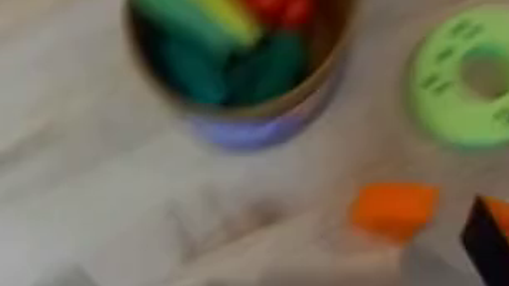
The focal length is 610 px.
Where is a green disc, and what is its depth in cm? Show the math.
Location: (494, 40)
Edge pixels: (487, 5), (487, 145)
Size in the image = 145 − 5 = 140 px
True size ≈ 9.3 cm
Distance from the camera = focal length × true size ÷ size in the image = 610 × 9.3 ÷ 140 = 40.5 cm
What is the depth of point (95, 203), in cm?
44.9
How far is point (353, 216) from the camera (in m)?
0.37
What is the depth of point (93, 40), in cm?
47.3
